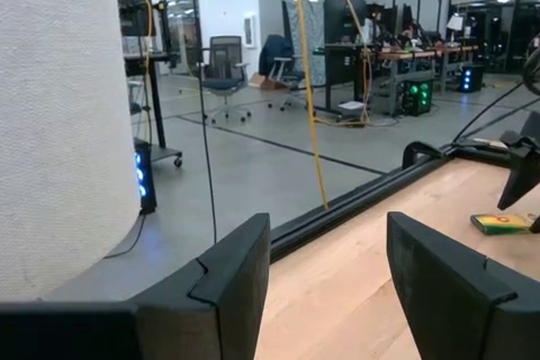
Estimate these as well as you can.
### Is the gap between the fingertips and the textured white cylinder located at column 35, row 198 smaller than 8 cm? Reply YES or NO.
NO

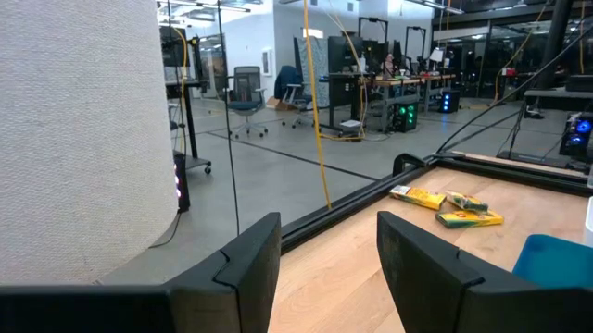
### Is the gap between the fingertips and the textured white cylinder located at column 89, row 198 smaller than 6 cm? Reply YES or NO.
NO

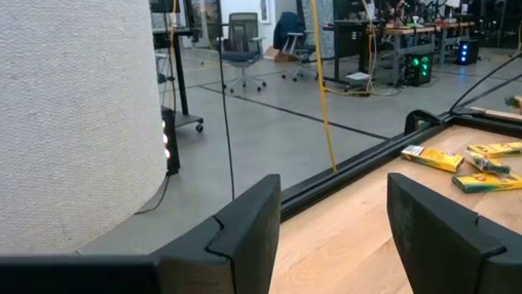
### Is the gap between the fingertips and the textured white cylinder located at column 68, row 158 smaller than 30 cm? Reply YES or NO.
YES

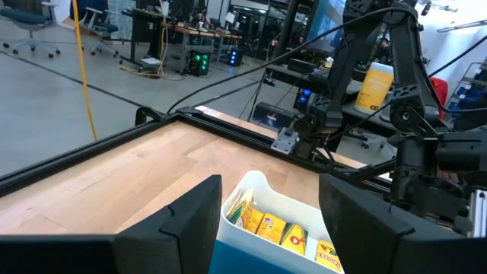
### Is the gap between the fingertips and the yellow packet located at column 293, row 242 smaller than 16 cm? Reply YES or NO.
NO

